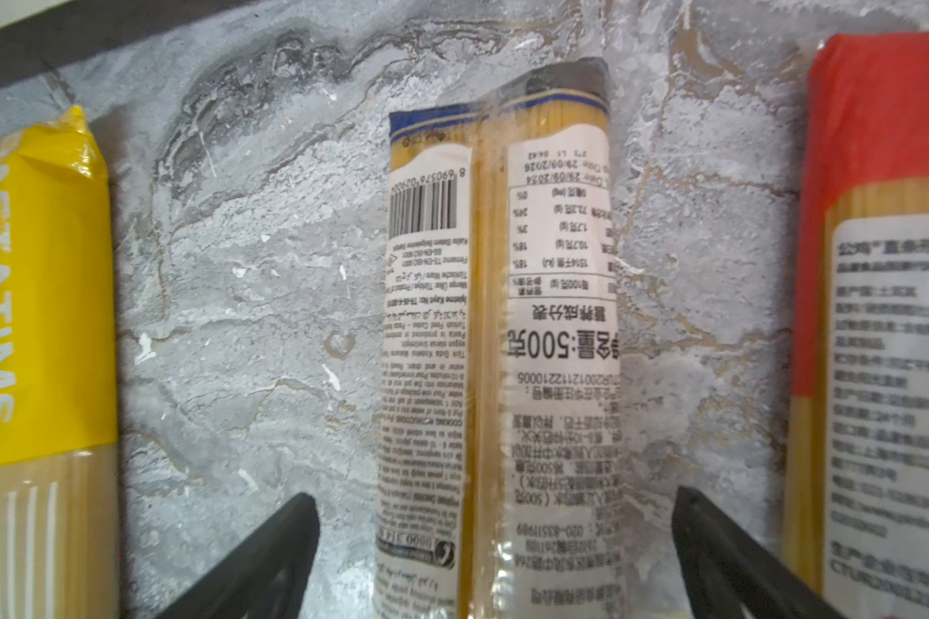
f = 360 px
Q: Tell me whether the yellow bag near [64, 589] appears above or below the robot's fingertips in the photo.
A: Below.
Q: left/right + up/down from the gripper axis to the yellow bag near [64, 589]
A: Left by 17 centimeters; down by 7 centimeters.
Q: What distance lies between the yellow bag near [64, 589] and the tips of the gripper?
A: Approx. 18 centimeters.
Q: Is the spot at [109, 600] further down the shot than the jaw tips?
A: Yes.
